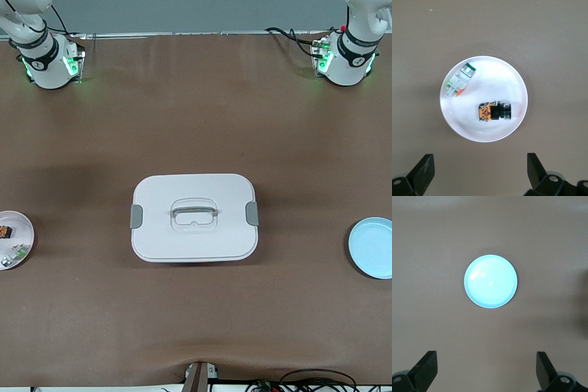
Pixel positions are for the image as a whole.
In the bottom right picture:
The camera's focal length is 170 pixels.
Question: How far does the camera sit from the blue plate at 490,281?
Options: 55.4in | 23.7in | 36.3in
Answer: 23.7in

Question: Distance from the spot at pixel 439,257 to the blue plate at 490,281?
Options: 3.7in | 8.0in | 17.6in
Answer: 8.0in

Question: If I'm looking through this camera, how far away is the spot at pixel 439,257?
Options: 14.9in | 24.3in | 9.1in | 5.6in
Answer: 24.3in

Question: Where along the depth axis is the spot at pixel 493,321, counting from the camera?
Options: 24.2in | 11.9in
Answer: 24.2in

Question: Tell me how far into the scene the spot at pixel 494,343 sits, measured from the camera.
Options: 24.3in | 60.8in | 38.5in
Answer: 24.3in

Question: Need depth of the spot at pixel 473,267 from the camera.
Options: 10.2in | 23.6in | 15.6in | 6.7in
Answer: 23.6in

